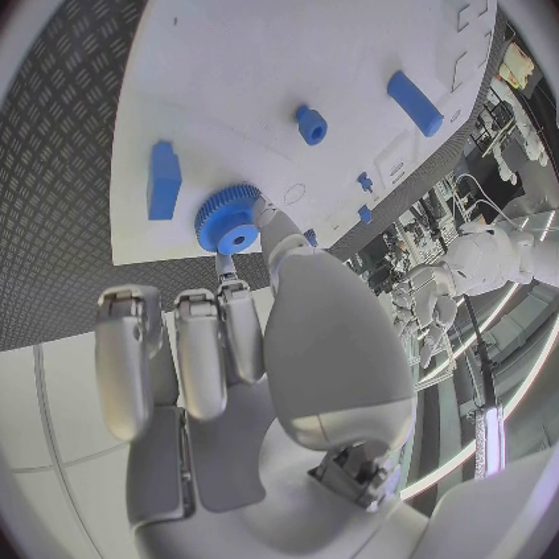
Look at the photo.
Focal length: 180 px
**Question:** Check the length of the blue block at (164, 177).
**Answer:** 3.3cm.

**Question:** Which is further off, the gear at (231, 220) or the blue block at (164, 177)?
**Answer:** That's the gear.

